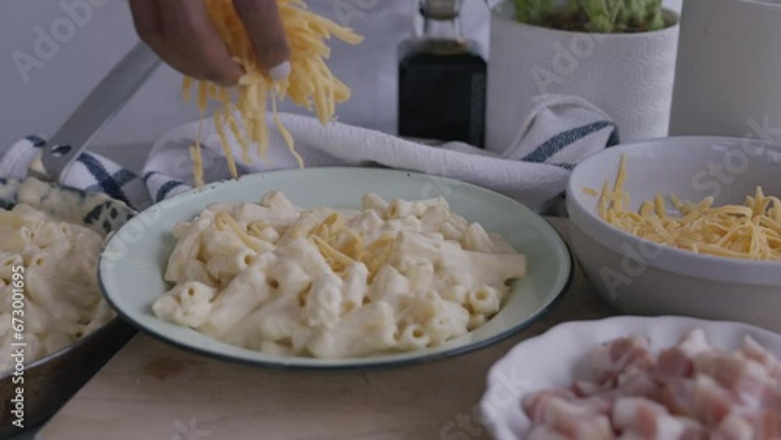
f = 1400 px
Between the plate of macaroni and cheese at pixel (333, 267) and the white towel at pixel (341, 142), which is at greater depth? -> The white towel
